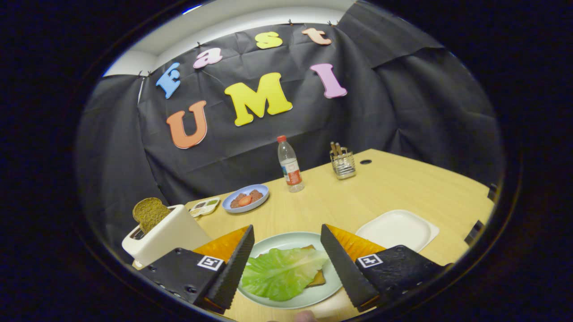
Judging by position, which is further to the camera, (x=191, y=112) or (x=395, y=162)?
(x=191, y=112)

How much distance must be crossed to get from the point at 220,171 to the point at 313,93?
787 millimetres

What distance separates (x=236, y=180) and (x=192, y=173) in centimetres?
30.7

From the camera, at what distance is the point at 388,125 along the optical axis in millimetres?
824

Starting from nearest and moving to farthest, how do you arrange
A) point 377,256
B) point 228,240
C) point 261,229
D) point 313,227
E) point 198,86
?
point 377,256 < point 228,240 < point 313,227 < point 261,229 < point 198,86

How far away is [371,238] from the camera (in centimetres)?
20.4

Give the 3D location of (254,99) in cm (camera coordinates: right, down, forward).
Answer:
(-22.0, -43.4, 76.7)

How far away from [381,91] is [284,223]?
110.6 centimetres

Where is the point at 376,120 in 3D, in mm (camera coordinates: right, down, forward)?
(590, -341, 825)

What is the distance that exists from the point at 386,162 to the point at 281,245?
546 mm

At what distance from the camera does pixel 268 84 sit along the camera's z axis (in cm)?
75.6

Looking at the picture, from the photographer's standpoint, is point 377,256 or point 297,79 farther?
point 297,79

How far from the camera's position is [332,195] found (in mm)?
431

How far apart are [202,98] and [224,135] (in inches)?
13.92

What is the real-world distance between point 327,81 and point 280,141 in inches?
25.63

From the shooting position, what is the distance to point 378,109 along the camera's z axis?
802 millimetres

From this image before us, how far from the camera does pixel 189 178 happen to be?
2.498 feet

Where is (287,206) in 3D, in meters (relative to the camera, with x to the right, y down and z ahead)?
(-0.011, 0.161, 0.444)

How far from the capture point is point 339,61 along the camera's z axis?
72.0cm

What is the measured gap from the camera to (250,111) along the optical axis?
2.559ft

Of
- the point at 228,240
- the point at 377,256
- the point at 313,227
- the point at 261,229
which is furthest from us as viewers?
the point at 261,229

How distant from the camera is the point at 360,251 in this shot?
78mm

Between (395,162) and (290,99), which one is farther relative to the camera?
(290,99)
